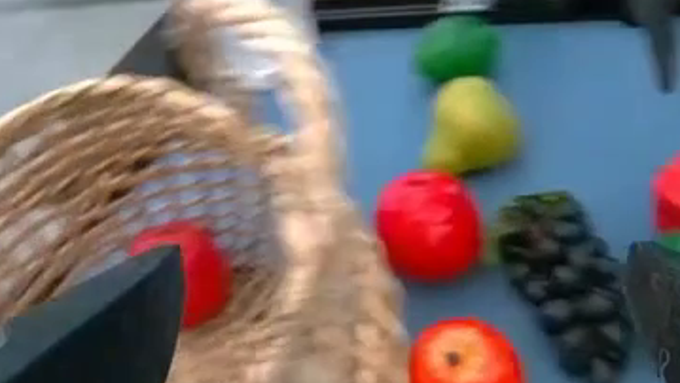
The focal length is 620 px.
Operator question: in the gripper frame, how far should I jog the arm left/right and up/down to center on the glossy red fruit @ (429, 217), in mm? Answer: Right: 44mm, down: 130mm
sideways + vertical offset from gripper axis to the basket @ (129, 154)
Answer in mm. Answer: Left: 163mm, down: 82mm
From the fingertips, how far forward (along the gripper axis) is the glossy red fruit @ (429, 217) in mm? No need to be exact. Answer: 303mm
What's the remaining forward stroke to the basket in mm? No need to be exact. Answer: 297mm
